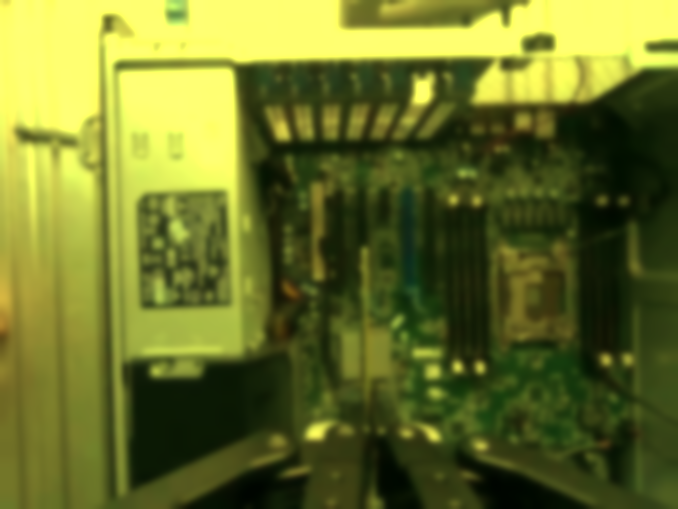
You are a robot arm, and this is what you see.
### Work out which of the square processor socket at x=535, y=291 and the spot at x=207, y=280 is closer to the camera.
the spot at x=207, y=280

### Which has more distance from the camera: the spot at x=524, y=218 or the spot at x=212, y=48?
the spot at x=524, y=218

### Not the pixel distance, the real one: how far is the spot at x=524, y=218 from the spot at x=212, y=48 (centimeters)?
29.3 cm

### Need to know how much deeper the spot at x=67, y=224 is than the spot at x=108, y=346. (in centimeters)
15.9 cm

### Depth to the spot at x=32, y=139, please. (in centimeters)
38.7 cm

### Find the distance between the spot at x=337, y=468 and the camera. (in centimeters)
8.6 cm

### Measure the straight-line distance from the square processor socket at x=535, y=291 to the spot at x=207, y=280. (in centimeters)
29.6 cm

